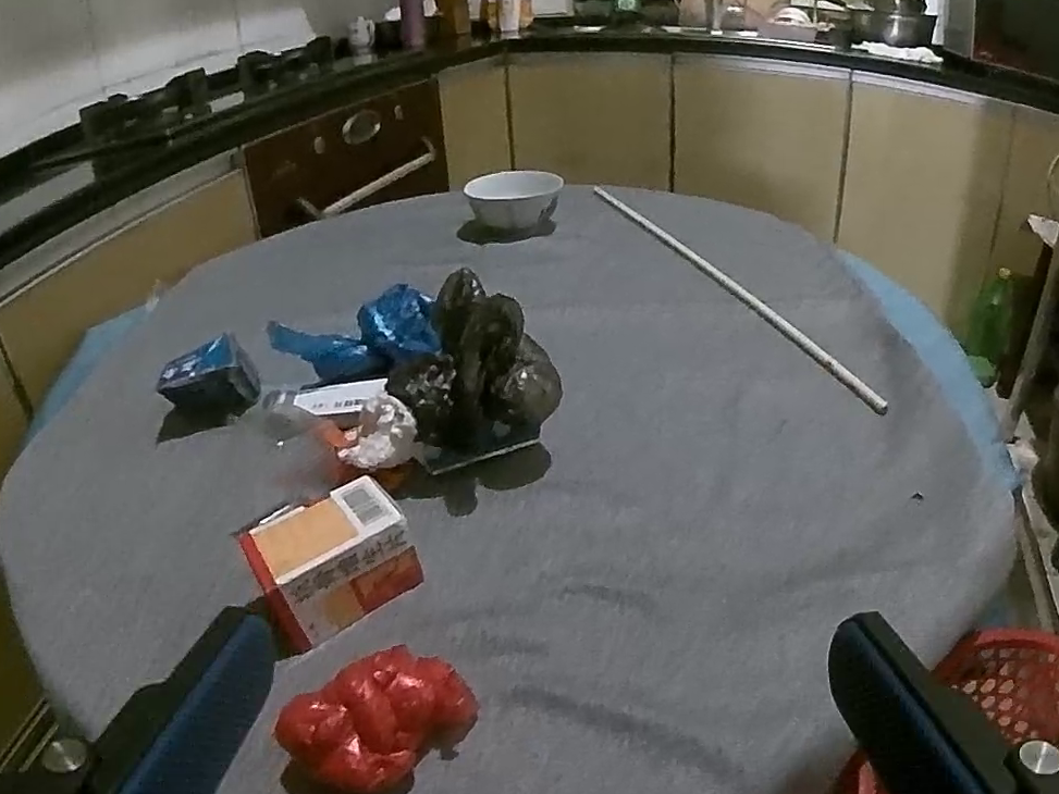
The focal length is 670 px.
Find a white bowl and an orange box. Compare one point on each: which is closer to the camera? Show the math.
White bowl: pixel (513, 195), depth ≈ 78.3 cm
Orange box: pixel (333, 559), depth ≈ 31.1 cm
Compare the depths: 31.1 < 78.3
Closer: orange box
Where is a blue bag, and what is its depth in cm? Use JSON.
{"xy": [371, 331], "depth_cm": 49.3}
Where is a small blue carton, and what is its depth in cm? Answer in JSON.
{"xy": [208, 373], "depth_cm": 46.2}
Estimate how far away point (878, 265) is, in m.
1.509
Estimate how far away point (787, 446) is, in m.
0.430
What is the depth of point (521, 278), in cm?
66.4
